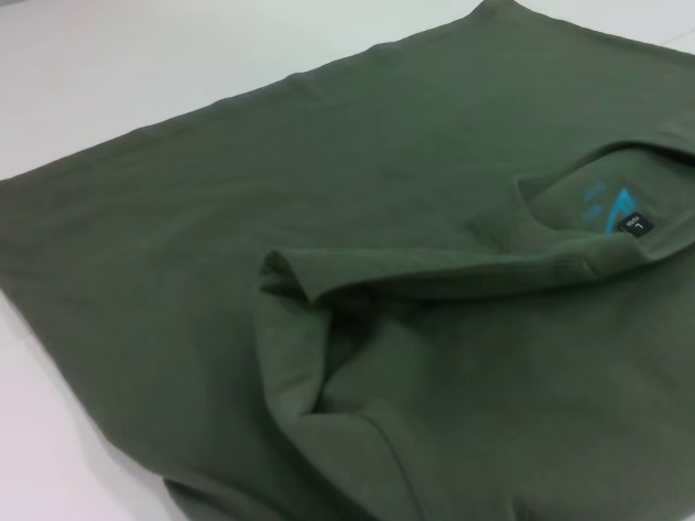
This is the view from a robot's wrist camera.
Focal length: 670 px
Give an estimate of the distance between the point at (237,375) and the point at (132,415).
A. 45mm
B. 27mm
A
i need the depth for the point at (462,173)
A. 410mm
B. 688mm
A
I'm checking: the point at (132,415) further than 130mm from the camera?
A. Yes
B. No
A
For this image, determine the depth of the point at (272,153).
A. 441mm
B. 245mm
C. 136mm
A
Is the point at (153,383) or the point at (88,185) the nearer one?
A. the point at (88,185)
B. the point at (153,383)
B
